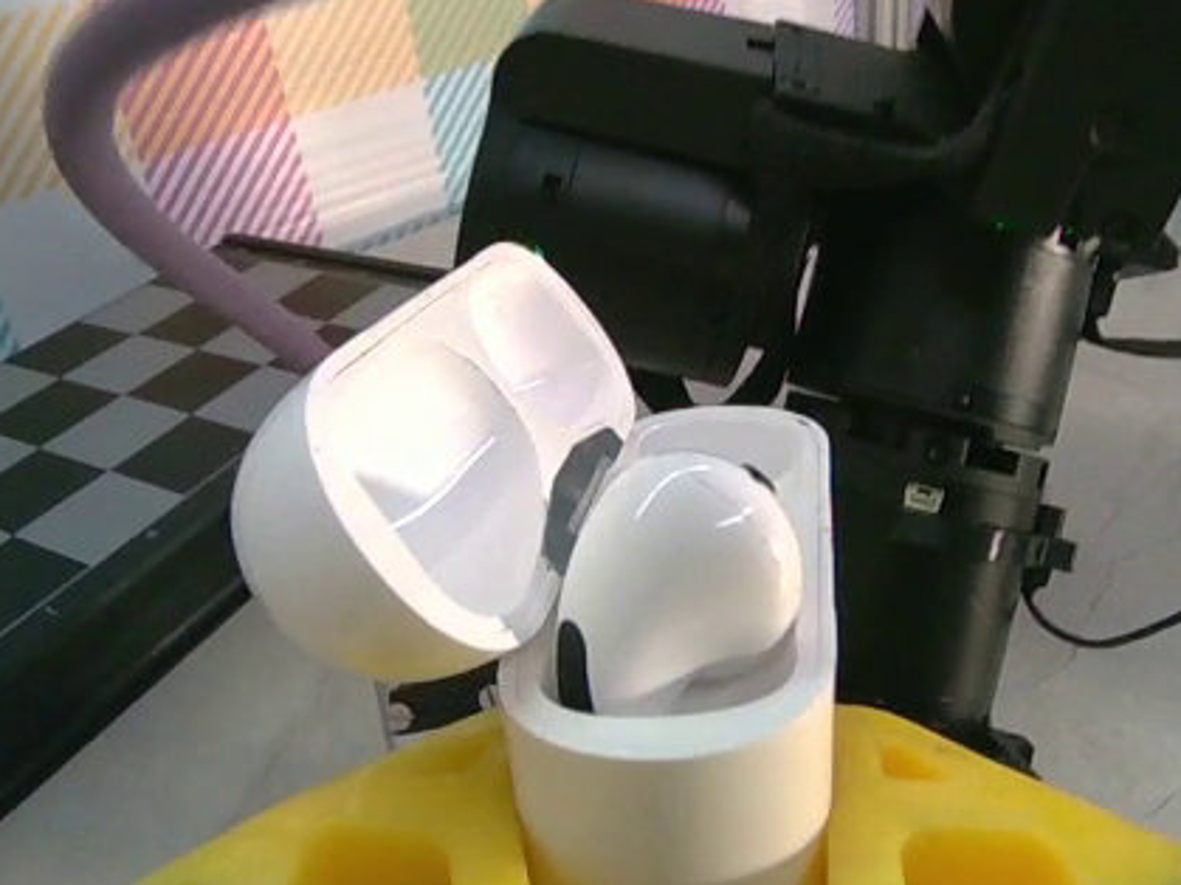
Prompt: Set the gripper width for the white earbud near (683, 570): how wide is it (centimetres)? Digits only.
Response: 1.5

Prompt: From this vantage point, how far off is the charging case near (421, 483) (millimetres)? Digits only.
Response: 71

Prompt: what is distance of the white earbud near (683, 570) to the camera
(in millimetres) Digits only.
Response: 66

